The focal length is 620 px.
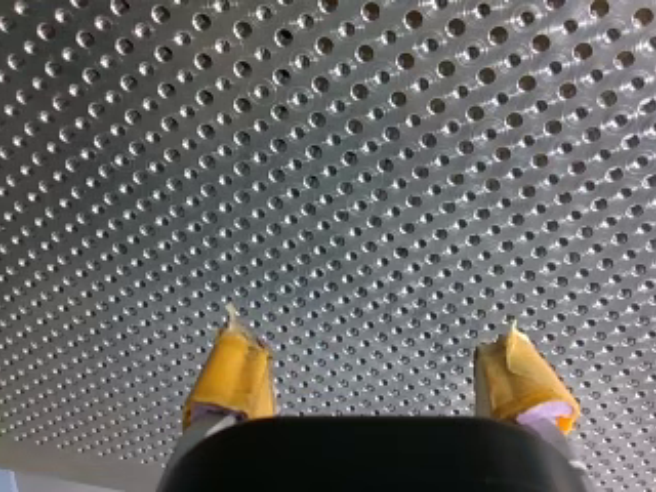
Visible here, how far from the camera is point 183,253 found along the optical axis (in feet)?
1.342

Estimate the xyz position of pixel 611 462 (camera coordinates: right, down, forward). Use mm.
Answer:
(230, 176, 486)

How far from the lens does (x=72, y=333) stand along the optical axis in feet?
1.581

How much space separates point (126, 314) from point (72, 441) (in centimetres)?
20.8

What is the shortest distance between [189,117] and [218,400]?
0.255 meters

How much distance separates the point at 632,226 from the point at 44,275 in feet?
1.270

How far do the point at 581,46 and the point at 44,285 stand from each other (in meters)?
0.379

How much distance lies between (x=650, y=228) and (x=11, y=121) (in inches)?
14.44

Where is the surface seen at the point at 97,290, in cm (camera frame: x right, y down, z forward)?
(-16.2, 3.1, 44.6)

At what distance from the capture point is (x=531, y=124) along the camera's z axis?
12.27 inches

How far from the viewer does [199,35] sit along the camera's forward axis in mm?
312

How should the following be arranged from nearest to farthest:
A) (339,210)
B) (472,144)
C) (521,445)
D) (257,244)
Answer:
(521,445)
(472,144)
(339,210)
(257,244)

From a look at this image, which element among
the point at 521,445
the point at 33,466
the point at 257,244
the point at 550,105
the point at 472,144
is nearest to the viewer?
the point at 521,445

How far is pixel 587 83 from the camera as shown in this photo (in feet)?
0.964

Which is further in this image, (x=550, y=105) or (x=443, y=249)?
(x=443, y=249)

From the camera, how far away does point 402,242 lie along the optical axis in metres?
0.374

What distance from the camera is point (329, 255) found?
15.36 inches

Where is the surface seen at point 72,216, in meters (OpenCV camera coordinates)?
(-0.161, -0.019, 0.403)

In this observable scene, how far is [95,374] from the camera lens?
512 mm

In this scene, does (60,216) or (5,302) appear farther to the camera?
(5,302)

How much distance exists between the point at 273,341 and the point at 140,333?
101 mm

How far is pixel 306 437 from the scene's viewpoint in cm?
8.1
